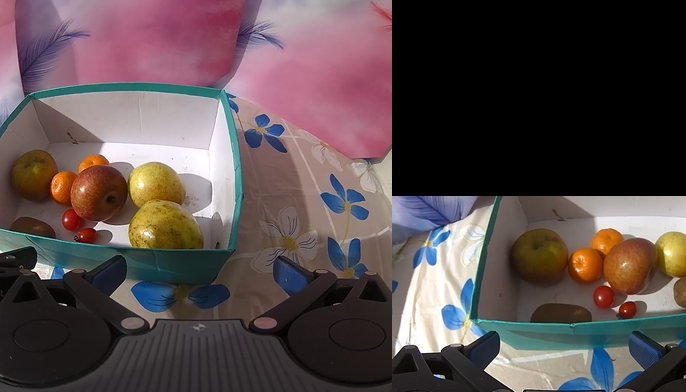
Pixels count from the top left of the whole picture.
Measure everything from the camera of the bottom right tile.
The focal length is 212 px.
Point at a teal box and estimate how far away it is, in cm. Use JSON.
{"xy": [622, 332], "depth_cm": 15.6}
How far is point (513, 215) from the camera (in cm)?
26.2
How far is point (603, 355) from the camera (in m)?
0.224
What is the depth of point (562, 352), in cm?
23.1
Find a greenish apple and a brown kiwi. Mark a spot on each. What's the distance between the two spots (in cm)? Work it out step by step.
Greenish apple: at (539, 255), depth: about 22.9 cm
Brown kiwi: at (561, 312), depth: about 21.6 cm
Gap across the image: about 6.5 cm
Depth gap = 22.9 - 21.6 = 1.3 cm
Distance = sqrt(gap across the image^2 + depth gap^2) = sqrt(6.5^2 + 1.3^2) = 6.6 cm
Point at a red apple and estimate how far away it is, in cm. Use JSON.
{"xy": [629, 265], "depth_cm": 20.8}
